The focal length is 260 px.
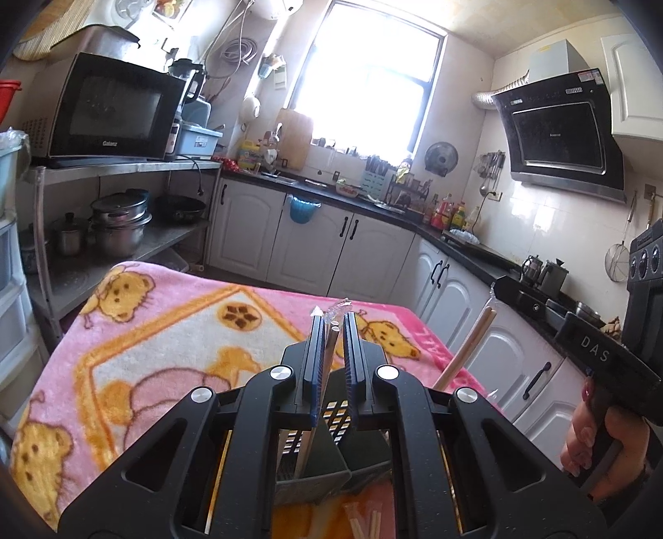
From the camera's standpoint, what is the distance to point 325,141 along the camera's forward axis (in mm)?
1873

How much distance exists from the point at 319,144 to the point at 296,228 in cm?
83.6

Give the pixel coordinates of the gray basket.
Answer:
(315, 473)

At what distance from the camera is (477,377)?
2.342 ft

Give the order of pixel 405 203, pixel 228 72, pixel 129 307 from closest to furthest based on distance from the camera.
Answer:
1. pixel 129 307
2. pixel 228 72
3. pixel 405 203

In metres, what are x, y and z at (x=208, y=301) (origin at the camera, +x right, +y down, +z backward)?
(-0.251, 0.075, -0.480)

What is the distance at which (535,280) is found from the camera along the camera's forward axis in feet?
3.034

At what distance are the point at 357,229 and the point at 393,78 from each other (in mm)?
1488

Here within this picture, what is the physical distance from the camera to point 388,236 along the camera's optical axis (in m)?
1.539

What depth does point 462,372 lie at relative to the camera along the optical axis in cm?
49.2

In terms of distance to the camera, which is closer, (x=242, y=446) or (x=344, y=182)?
(x=242, y=446)

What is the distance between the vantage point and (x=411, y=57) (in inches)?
66.42

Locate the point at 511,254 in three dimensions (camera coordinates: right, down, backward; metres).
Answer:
(1.125, -0.063, -1.307)

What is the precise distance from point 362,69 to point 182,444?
7.991 ft

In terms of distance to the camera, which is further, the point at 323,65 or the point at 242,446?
the point at 323,65

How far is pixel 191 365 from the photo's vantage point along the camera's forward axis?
0.317 metres

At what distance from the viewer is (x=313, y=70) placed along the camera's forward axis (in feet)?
5.637

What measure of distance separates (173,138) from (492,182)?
2.030m
